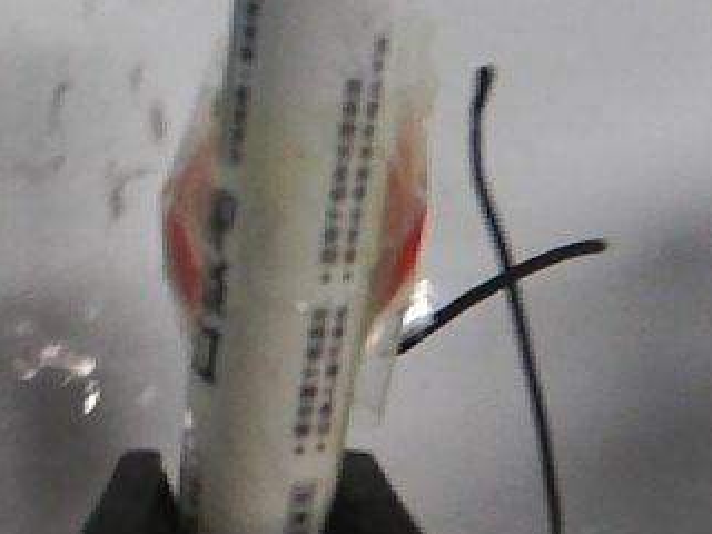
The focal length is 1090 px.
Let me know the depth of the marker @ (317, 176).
I'd estimate 9.4 cm.
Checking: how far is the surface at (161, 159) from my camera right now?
That's 15.6 cm.
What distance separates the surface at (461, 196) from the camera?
Its depth is about 19.0 cm.
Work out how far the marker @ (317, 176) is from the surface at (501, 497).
My estimate is 11.5 cm.
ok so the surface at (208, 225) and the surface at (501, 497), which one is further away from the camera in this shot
The surface at (501, 497) is more distant.
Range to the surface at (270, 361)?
9.9 cm, roughly.
